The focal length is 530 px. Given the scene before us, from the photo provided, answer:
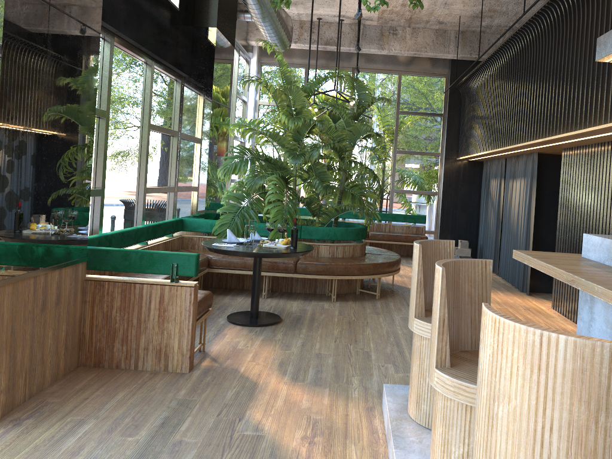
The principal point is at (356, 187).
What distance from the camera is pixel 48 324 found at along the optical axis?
3345mm

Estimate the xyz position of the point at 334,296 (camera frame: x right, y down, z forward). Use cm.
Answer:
(-26, 130, 630)

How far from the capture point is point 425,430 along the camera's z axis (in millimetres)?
2808

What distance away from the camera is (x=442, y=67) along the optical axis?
10900 millimetres

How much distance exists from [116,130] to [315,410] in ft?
11.0

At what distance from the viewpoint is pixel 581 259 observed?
3.26 metres

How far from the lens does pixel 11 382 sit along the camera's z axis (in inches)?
119

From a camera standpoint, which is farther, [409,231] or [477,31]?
[409,231]

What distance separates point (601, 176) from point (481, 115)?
3659 mm

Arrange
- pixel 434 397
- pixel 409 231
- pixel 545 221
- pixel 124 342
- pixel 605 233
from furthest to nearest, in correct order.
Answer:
pixel 409 231 > pixel 545 221 > pixel 605 233 > pixel 124 342 > pixel 434 397

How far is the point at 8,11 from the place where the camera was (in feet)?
9.11

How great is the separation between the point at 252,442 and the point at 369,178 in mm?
4760

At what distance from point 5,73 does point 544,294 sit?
6948 mm

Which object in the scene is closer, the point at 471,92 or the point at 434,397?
the point at 434,397

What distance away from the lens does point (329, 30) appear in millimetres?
10101

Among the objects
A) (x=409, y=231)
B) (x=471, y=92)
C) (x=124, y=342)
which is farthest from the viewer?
(x=409, y=231)

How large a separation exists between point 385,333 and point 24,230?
10.5 feet

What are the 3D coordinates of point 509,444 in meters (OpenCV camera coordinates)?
(0.37, 0.63, 1.29)

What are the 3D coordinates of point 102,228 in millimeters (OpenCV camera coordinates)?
(-2304, 377, 4812)

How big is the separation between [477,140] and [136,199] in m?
5.73

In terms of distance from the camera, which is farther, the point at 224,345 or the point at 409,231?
the point at 409,231

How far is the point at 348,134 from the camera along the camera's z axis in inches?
291

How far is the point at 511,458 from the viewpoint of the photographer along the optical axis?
128cm
